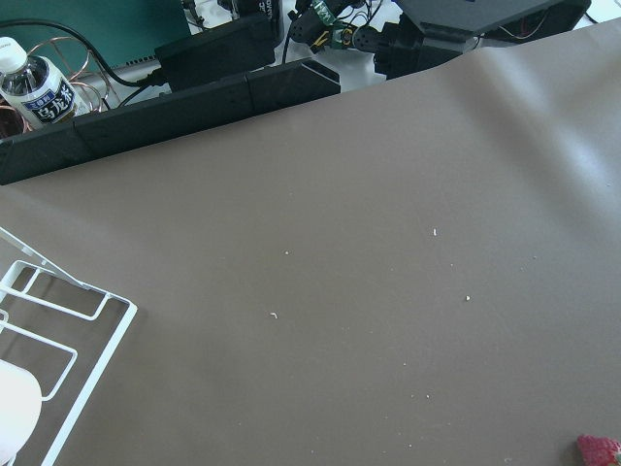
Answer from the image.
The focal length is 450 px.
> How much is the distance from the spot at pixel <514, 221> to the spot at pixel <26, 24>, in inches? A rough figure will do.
24 in
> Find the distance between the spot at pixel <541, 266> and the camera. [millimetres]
424 mm
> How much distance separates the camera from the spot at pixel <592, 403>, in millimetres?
369 mm
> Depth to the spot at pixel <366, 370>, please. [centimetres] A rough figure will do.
39 cm
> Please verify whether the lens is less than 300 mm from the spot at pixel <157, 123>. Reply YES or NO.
NO
